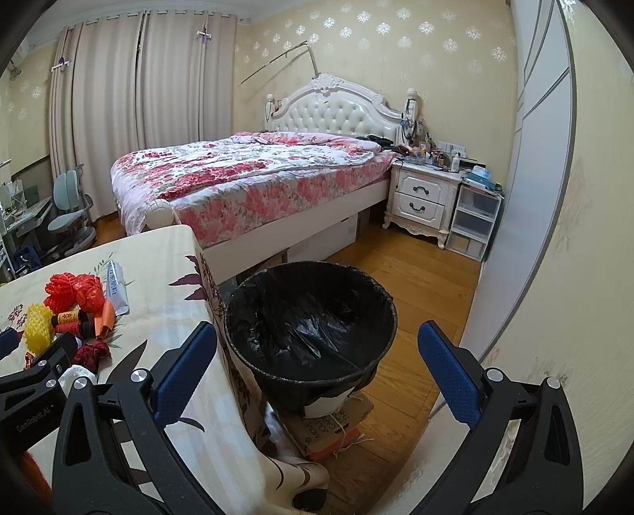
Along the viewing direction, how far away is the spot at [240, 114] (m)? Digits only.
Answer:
2.97
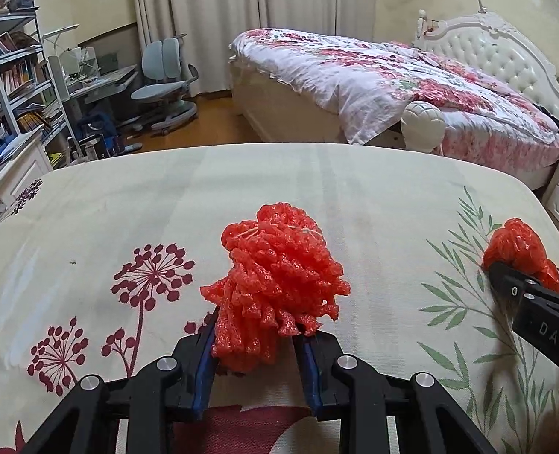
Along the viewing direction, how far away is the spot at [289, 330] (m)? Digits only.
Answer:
0.08
